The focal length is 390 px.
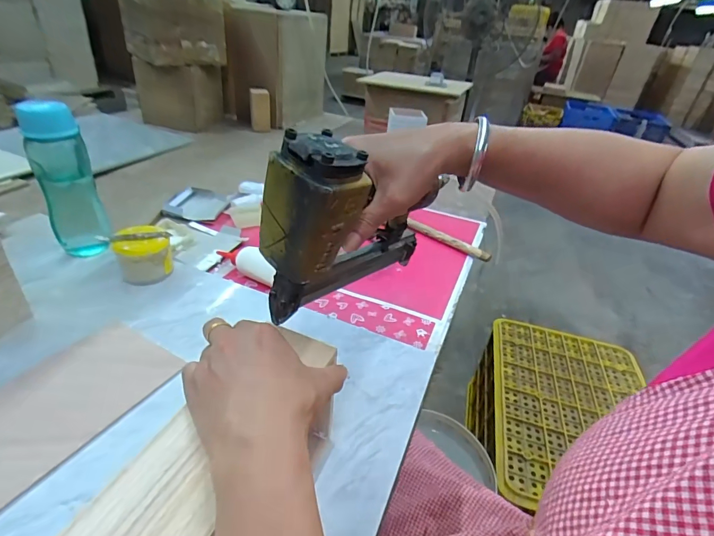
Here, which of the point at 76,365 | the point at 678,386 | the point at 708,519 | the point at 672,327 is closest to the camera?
the point at 708,519

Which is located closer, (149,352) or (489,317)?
(149,352)

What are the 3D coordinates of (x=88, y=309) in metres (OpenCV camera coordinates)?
(-0.388, 0.060, 0.568)

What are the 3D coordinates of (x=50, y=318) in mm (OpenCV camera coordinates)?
(-423, 69, 542)

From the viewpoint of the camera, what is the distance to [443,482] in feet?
1.58

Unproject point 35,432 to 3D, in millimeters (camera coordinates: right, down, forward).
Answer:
(-325, 166, 398)

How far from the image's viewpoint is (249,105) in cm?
148.4

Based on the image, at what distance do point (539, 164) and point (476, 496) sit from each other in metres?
0.38

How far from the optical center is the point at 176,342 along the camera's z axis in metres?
0.52

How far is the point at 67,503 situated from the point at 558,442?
0.93 meters

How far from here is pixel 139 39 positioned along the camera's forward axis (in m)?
1.24

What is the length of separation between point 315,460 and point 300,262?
0.23 meters

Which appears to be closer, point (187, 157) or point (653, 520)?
point (653, 520)

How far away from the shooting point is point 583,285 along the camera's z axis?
190.8cm

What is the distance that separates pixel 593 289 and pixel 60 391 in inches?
81.86

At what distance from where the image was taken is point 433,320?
62.4 centimetres

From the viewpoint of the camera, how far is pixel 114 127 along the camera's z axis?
48.29 inches

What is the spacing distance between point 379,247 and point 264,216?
0.17m

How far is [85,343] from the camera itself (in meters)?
0.49

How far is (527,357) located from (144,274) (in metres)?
0.99

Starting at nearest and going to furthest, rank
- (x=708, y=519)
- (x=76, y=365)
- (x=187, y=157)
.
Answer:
1. (x=708, y=519)
2. (x=76, y=365)
3. (x=187, y=157)

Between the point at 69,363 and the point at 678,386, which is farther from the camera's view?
the point at 69,363

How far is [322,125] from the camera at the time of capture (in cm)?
175.5
